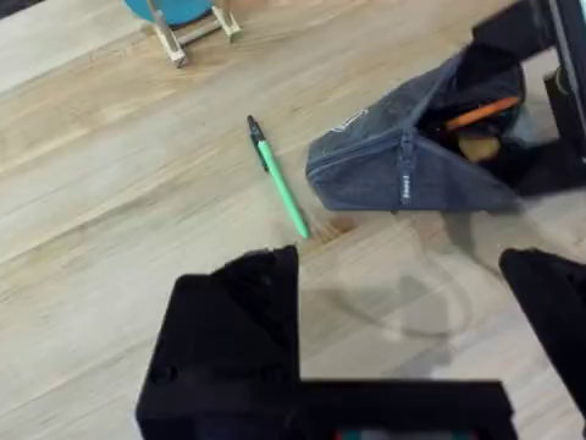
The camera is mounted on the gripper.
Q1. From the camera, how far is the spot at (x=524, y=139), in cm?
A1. 46.0 centimetres

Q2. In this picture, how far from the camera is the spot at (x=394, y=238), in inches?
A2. 18.0 inches

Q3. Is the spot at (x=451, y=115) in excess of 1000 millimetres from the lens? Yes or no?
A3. no

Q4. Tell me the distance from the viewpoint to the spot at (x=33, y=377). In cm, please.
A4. 43.0 centimetres

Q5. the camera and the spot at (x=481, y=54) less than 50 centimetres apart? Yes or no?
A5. yes

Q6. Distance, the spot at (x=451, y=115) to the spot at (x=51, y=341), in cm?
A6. 45.2 centimetres

